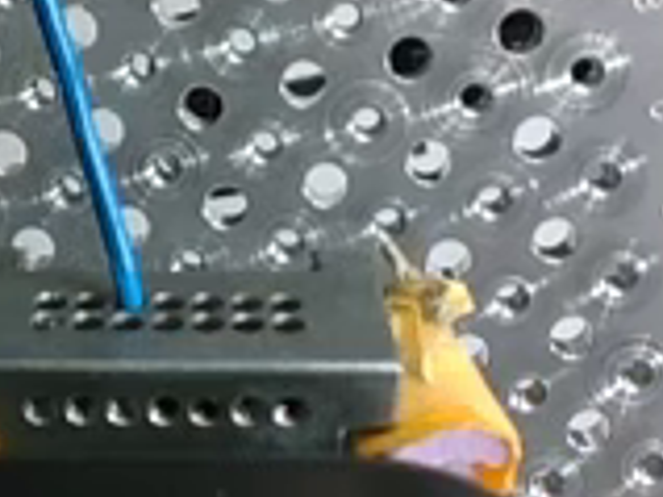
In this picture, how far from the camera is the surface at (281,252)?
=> approx. 26.9cm
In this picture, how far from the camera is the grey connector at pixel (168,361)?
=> approx. 11.2cm
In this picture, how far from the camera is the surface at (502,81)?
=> approx. 26.0cm
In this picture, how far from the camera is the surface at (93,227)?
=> approx. 26.8cm
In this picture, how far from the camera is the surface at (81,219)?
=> approx. 26.7cm
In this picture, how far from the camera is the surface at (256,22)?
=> approx. 25.7cm
